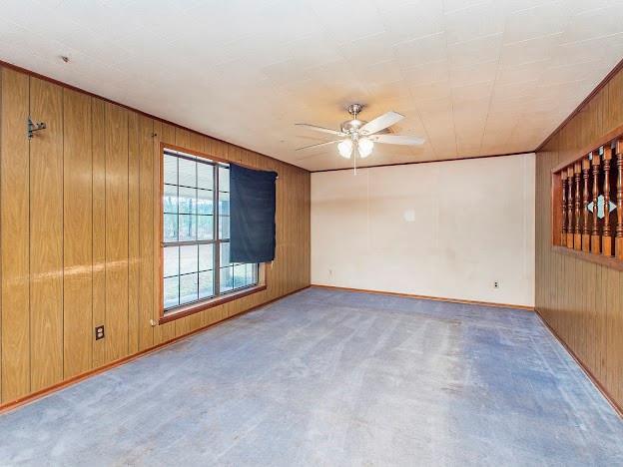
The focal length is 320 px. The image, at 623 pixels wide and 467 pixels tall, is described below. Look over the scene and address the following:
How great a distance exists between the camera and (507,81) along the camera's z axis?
100.0 inches

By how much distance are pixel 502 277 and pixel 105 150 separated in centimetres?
566

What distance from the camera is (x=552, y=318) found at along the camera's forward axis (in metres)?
3.96

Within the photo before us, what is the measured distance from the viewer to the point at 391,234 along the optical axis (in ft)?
19.5

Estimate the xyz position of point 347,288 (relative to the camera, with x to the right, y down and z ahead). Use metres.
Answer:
(0.73, 1.12, 6.37)

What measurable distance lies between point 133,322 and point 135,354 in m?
0.32

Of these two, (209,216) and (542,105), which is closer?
(542,105)

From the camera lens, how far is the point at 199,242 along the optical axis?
4129 mm

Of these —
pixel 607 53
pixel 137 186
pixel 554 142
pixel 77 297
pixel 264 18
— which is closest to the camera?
pixel 264 18

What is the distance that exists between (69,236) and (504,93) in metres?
3.94

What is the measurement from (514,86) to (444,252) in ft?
11.0

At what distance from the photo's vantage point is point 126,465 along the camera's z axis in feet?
5.75

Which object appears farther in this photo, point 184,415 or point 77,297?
point 77,297

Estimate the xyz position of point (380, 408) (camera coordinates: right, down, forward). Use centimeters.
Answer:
(51, 128, 230)

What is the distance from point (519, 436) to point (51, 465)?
2.77 meters

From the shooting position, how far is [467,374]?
2.81 meters

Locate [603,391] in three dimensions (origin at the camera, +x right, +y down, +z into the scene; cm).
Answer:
(230, 124, 249)

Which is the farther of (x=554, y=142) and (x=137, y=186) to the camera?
(x=554, y=142)

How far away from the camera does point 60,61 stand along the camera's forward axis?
225 centimetres

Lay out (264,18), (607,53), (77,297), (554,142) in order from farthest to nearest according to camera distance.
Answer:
(554,142) → (77,297) → (607,53) → (264,18)

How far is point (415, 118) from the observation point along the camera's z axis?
3.38 metres

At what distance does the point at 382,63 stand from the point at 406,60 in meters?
0.16

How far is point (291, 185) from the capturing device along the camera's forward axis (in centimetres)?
603
